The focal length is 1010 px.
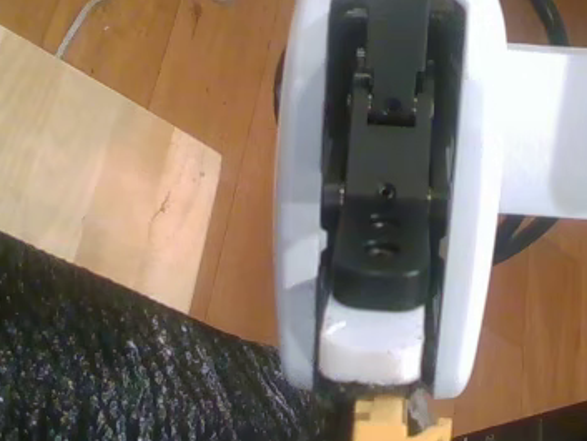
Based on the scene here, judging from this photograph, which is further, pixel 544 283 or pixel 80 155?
pixel 544 283

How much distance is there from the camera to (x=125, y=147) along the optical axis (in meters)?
0.74

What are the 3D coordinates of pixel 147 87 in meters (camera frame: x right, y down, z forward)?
(-0.256, -0.235, 1.847)

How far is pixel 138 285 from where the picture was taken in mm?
702

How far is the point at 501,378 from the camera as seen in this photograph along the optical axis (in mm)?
2042

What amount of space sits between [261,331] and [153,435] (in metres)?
1.27

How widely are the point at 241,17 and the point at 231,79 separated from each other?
15.2 cm

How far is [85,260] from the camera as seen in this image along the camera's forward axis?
68.8 centimetres

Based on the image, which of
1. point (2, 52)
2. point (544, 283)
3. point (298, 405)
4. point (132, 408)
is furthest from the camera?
point (544, 283)

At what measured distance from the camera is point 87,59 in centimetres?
178.9

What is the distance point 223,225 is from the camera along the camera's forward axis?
1.84 meters

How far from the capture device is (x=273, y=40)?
6.856 feet

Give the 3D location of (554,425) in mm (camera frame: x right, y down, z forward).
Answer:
(155, 122, 588)

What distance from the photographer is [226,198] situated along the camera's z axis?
1870 mm

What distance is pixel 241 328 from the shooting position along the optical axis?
70.84 inches

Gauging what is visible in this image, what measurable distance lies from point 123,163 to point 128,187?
0.73 inches

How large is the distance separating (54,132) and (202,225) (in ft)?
0.40

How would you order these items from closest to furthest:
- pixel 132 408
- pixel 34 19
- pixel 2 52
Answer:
pixel 132 408, pixel 2 52, pixel 34 19

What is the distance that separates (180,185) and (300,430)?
0.22 metres

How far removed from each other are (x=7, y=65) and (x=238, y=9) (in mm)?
1392

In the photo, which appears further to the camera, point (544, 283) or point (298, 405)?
point (544, 283)

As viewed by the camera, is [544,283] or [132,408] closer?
[132,408]

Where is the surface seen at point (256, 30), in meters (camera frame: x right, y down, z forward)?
(-0.071, -0.380, 2.074)
